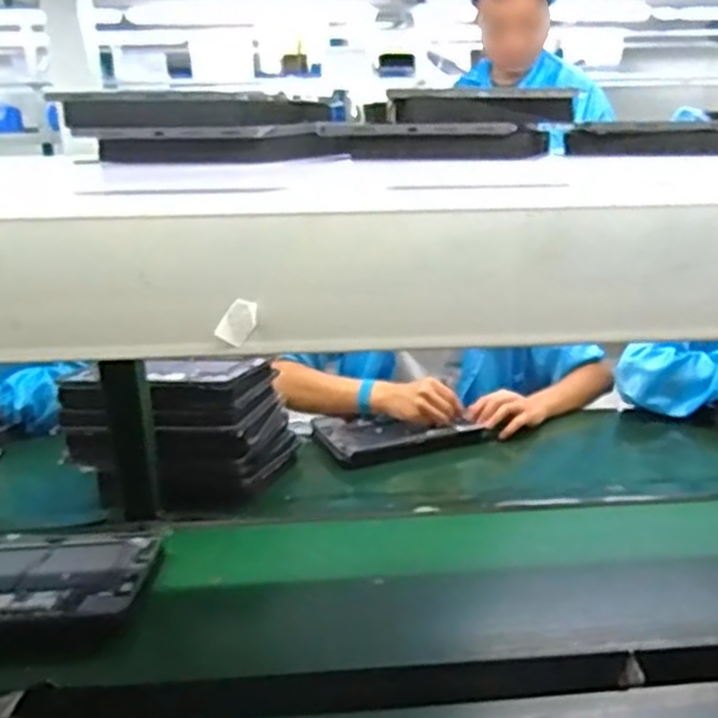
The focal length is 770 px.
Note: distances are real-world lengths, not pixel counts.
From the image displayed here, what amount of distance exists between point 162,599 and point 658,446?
0.842 m

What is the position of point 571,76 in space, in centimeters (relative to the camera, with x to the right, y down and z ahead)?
(53.0, -70.0, 186.7)

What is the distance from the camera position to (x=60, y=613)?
2.676 feet

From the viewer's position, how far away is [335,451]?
1.179 metres

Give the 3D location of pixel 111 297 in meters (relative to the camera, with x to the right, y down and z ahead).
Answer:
(-0.081, -0.020, 0.268)

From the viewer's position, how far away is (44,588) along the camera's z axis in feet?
2.833

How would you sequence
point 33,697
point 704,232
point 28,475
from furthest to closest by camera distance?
point 28,475 > point 33,697 > point 704,232

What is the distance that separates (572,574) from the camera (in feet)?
2.884

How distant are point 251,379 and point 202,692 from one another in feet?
1.423

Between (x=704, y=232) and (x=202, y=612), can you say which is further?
(x=202, y=612)

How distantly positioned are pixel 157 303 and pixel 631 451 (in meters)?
1.144

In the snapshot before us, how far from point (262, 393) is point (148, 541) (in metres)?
0.258

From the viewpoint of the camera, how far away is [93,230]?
10.37 inches

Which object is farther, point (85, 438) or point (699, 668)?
point (85, 438)

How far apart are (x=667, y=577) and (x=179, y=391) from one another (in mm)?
658

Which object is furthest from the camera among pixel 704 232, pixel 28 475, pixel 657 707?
pixel 28 475

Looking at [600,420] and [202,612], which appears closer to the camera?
[202,612]

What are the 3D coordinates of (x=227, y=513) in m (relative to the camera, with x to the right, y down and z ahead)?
(-0.174, 0.210, 1.063)

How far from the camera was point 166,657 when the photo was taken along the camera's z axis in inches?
31.42

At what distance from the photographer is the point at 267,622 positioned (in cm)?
83.0

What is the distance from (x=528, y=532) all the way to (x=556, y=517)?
5.3cm

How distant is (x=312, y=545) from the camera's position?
985 millimetres

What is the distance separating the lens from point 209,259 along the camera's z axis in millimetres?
262
